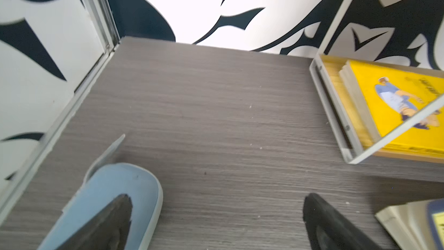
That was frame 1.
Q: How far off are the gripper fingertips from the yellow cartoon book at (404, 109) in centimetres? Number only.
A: 32.9
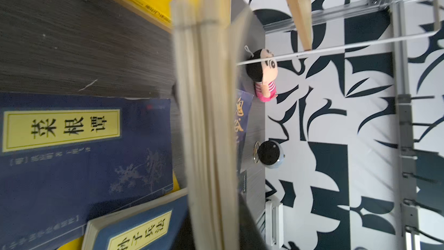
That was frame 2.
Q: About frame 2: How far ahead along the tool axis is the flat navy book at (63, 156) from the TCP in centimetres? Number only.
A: 7.2
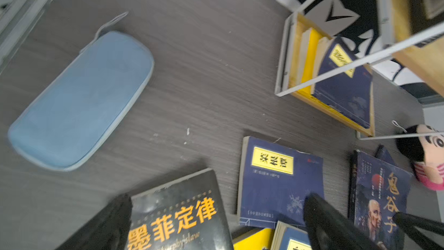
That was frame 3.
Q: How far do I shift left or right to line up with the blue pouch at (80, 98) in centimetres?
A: 15.9 left
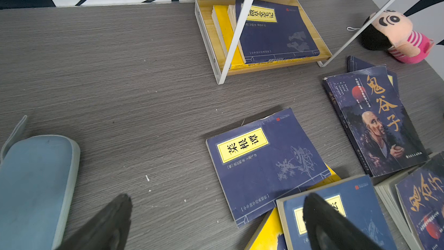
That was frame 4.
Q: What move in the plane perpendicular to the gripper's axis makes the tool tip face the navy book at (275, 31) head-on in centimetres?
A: 13.3 right; 4.0 up
